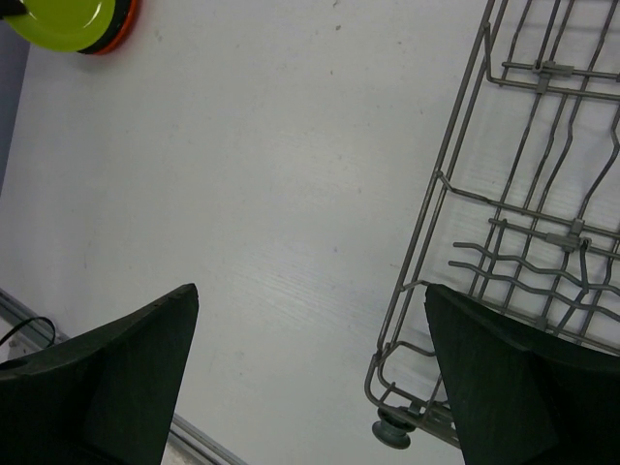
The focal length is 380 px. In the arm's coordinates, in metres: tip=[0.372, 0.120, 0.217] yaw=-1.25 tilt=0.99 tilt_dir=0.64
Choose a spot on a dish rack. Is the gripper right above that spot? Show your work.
Dish rack: pixel (519, 217)
Spot straight below the gripper: (417, 275)
Offset right in the image: about 0.085 m
Offset up in the image: about 0.048 m
Image right, in the arm's axes = (cos(yaw), sin(yaw)) = (cos(-1.25), sin(-1.25)) = (0.315, -0.949)
Image up, in the arm's axes = (-sin(yaw), cos(yaw)) = (0.949, 0.315)
Move = offset right * image right + offset up * image up = 0.085 * (0.315, -0.949) + 0.048 * (0.949, 0.315) = (0.072, -0.066) m
Goal = tip + move = (0.372, 0.120) + (0.072, -0.066) = (0.444, 0.054) m
Distance to move = sqrt(0.072^2 + (-0.066)^2) = 0.098 m
Lined up (within 0.02 m)? 0.098 >= 0.02, so no
